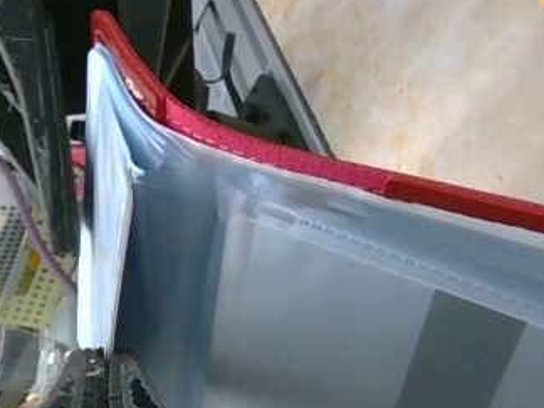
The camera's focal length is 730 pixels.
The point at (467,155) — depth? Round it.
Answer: Roughly 16 inches.
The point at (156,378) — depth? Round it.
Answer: Roughly 6 inches.
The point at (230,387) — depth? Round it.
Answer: Roughly 6 inches.
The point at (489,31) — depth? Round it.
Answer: Roughly 16 inches.
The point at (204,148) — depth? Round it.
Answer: Roughly 5 inches.
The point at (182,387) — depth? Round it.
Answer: Roughly 6 inches.
